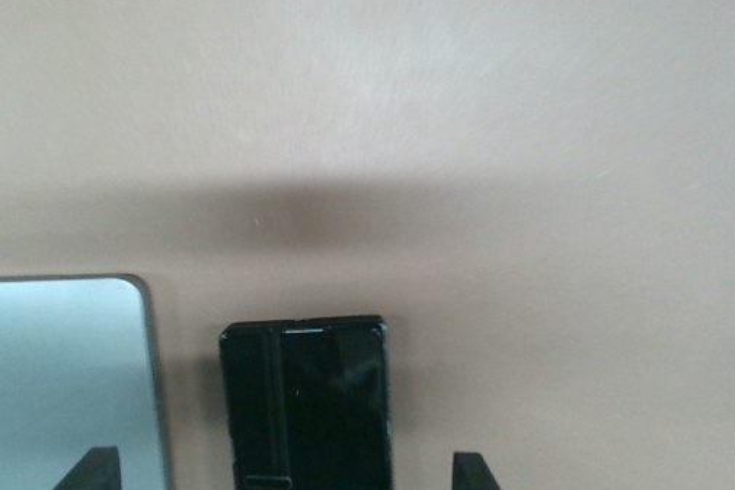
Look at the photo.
What is the current distance between the fingertips and the phone at (307,448)? -> 8.1 cm
